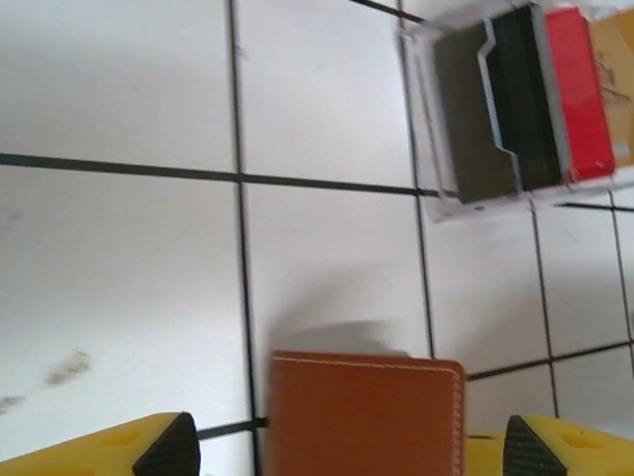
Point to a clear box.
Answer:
[541,193]

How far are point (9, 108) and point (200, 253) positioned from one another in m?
0.080

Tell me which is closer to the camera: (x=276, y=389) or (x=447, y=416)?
(x=447, y=416)

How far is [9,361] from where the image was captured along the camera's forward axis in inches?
6.49

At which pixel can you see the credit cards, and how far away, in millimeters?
(521, 99), 249 millimeters

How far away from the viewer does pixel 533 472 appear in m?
0.077

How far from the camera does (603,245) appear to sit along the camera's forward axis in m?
0.359

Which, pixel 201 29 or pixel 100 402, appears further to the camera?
pixel 201 29

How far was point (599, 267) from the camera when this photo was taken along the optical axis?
353 mm

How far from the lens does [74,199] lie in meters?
0.182

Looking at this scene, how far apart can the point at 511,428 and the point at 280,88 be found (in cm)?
18.5

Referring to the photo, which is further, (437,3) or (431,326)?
(437,3)

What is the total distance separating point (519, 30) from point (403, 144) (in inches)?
3.13

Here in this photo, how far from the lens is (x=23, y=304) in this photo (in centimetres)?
17.0

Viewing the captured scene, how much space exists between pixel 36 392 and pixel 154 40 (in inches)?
5.33

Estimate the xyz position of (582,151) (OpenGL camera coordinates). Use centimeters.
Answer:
(13.7, 4.5, -25.7)

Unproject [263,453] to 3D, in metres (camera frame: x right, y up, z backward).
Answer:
(-0.021, -0.086, -0.204)

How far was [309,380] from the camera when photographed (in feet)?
0.626

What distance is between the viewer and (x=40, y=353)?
17.0 cm
